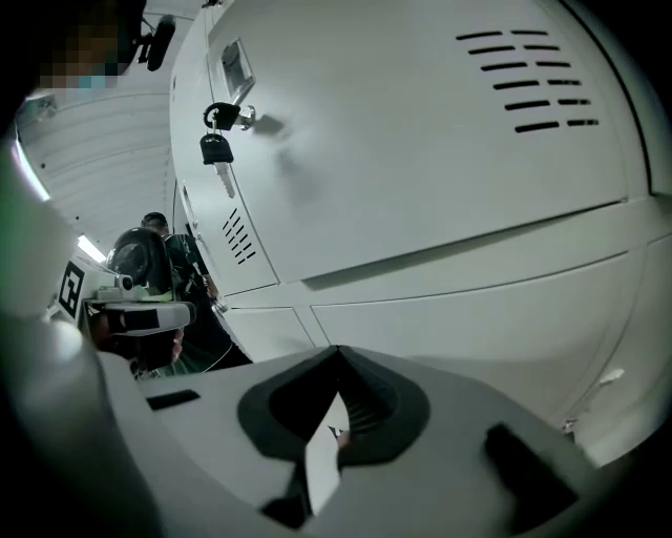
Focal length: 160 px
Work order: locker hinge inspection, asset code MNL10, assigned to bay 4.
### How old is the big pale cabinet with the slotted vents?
The photo can't show how old the cabinet is.

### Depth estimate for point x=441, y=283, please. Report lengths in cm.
8.6 centimetres

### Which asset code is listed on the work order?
MNL10

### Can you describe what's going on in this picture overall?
A wide, curved view shows pale lockers or cabinets with slotted vents, and keys hanging from a lock on one of them. In the background on the left, someone in dark clothing is near some equipment under strip lights. Part of the gripper, with a dark opening in it, fills the bottom of the view.

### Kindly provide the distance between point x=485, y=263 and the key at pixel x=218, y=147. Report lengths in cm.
17.9 centimetres

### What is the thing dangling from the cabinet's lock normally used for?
It's normally used to lock and unlock something, such as a cabinet door.

